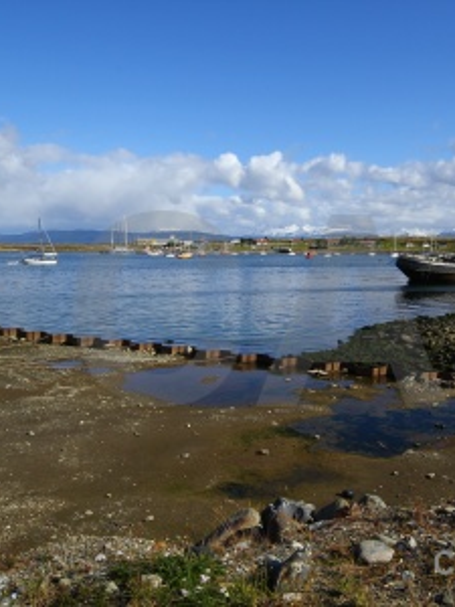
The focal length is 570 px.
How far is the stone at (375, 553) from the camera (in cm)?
573.0
